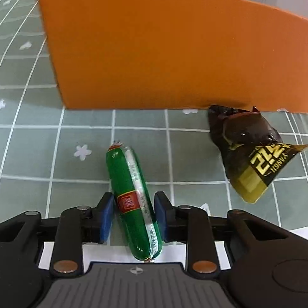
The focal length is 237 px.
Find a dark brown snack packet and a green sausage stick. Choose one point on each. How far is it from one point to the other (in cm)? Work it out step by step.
Dark brown snack packet: pixel (249, 152), depth: about 16.6 cm
Green sausage stick: pixel (133, 200), depth: about 14.5 cm
Offset across the image: about 9.3 cm
Depth offset = 16.6 - 14.5 = 2.1 cm
Straight-line distance = sqrt(offset across the image^2 + depth offset^2) = sqrt(9.3^2 + 2.1^2) = 9.5 cm
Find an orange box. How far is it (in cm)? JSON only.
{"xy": [192, 54], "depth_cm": 15.8}
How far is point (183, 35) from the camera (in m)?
0.143
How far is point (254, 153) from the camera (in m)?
0.161
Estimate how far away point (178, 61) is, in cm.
16.4
